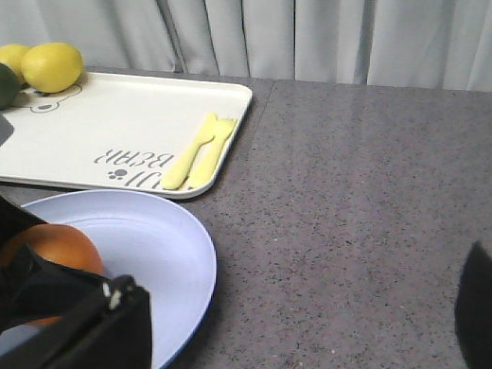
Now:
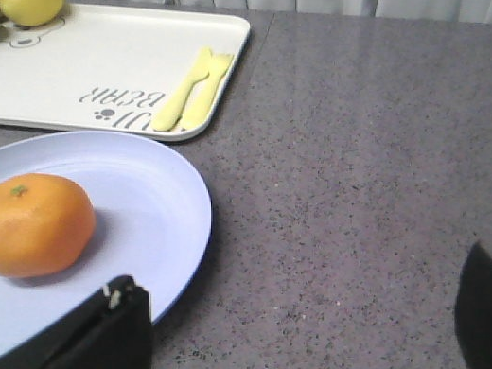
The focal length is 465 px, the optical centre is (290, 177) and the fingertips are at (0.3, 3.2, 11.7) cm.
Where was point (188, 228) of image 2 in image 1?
[194, 280]
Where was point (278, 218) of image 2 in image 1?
[277, 270]
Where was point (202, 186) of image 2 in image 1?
[208, 240]
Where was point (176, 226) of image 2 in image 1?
[182, 278]
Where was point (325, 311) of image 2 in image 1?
[321, 359]
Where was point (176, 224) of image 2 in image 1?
[182, 276]
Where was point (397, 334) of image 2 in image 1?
out of view
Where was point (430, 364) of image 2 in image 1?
out of view
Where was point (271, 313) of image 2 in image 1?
[270, 361]
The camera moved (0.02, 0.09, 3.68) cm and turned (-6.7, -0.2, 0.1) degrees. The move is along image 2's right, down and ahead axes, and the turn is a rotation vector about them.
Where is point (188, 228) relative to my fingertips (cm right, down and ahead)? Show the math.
Same point in image 1: (194, 280)
Lens distortion: small
Without the rotation = (194, 280) rotated by (6.7, 0.2, -0.1) degrees = (198, 224)
Disparity in x = 198 - 188 = 10 px
Pixels from centre = 198 - 290 = -92 px
Depth = (focal length * move right - pixels from centre * move ahead) / disparity = (465 * 0.02 - (-92) * 3.68) / 10 = (9.3 - (-338.56)) / 10 = 347.86 / 10 = 34.8 cm
Right of the camera = (x - centre x) * depth / focal length = (188 - 290) * 34.8 / 465 = -7.6 cm
Down from the camera = (y - centre y) * depth / focal length = (228 - 177) * 34.8 / 465 = 3.8 cm
Offset = (right, down, depth) - fingertips = (-7.6, 3.8, 34.8) - (0.3, 3.2, 11.7) = (-7.9, 0.6, 23.1) cm
Between the fingers? no
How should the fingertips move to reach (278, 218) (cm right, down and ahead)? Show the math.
Same point in image 1: (277, 270)
Lens distortion: small
Without the rotation = (277, 270) rotated by (6.7, 0.2, -0.1) degrees = (279, 215)
Disparity in y = 215 - 218 = -3 px, too small to triangulate
Depth ≈ 37.3 cm
Right of the camera = (x - centre x) * depth / focal length = (278 - 290) * 37.3 / 465 = -1.0 cm
Down from the camera = (y - centre y) * depth / focal length = (218 - 177) * 37.3 / 465 = 3.3 cm
Offset = (right, down, depth) - fingertips = (-1.0, 3.3, 37.3) - (0.3, 3.2, 11.7) = (-1.3, 0.1, 25.6) cm
Between the fingers? no
